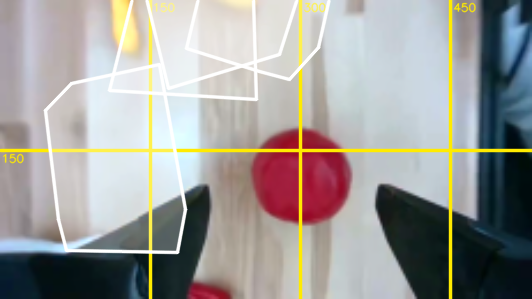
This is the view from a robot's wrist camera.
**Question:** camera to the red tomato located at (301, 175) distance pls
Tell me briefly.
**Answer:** The depth is 169 mm.

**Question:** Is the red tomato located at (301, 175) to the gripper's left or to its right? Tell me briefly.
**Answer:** That's right.

